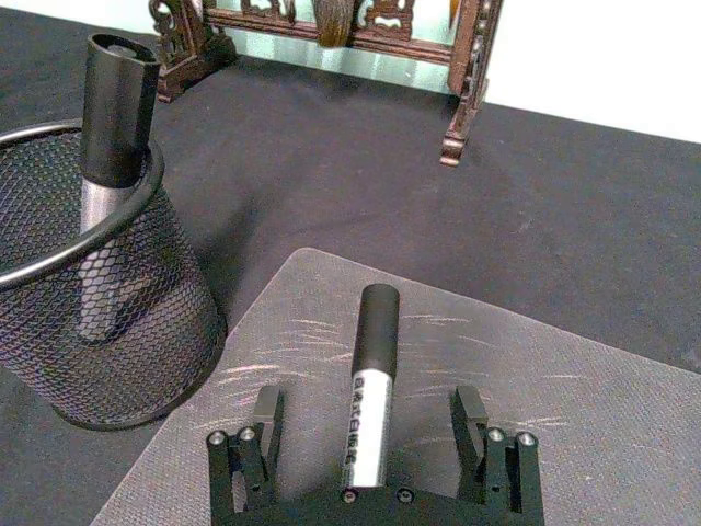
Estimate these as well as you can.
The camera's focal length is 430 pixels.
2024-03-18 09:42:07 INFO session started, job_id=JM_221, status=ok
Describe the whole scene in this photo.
A black gripper reaches over a worn grey mat on a dark cloth, with a black and silver marker-like object between its jaws. To the left is a black mesh cup holding another black and silver object. At the back, a carved dark wooden stand with brushes hanging from it stands in front of a pale background.

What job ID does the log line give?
The job ID in the log line is JM_221.

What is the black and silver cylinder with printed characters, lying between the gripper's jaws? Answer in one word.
Marker

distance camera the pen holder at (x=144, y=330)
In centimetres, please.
15.4 centimetres

